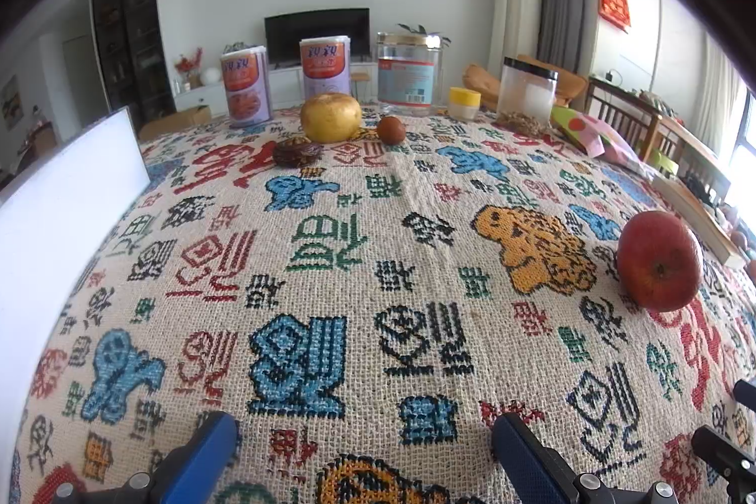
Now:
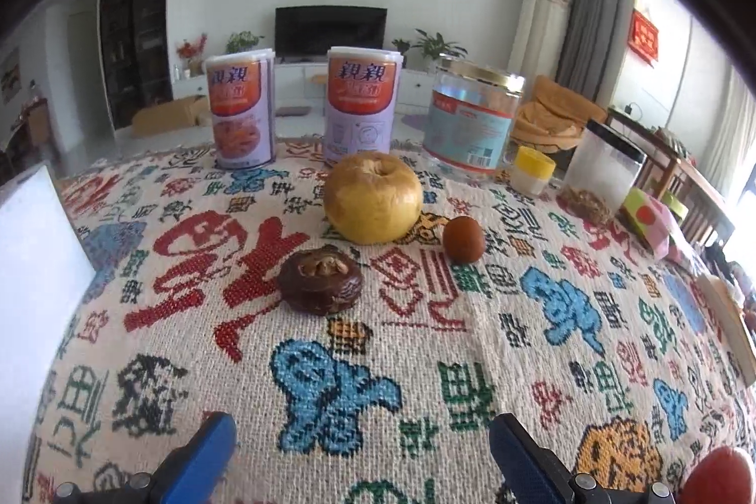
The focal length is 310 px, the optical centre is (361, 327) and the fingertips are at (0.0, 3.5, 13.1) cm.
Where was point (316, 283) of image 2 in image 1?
[292, 146]
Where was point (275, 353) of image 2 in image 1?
[268, 182]
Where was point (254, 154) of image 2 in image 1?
[257, 115]
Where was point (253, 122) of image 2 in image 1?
[255, 94]
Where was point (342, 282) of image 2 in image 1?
[307, 146]
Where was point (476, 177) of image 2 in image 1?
[418, 112]
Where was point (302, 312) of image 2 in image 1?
[285, 167]
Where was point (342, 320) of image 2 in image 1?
[309, 168]
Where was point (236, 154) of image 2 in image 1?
[244, 116]
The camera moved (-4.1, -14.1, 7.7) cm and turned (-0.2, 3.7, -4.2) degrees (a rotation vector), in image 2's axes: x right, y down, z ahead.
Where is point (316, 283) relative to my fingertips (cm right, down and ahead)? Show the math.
In image 1: (292, 146)
Lens distortion: too large to triangulate
Estimated depth ≈ 15.2 cm
Right of the camera = (x - centre x) × depth / focal length = (316 - 361) × 15.2 / 310 = -2.2 cm
Down from the camera = (y - centre y) × depth / focal length = (283 - 327) × 15.2 / 310 = -2.2 cm
From the fingertips = (right, down, depth) - fingertips = (-2.2, -2.2, 15.2) - (0.0, 3.5, 13.1) = (-2.2, -5.7, 2.1) cm
If I closed now, would that point be between the fingertips? no
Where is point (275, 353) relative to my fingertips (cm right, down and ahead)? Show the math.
In image 1: (268, 182)
Lens distortion: too large to triangulate
Estimated depth ≈ 14.7 cm
Right of the camera = (x - centre x) × depth / focal length = (275 - 361) × 14.7 / 310 = -4.1 cm
Down from the camera = (y - centre y) × depth / focal length = (353 - 327) × 14.7 / 310 = 1.2 cm
From the fingertips = (right, down, depth) - fingertips = (-4.1, 1.2, 14.7) - (0.0, 3.5, 13.1) = (-4.1, -2.3, 1.6) cm
If I closed now, would that point be between the fingertips? no
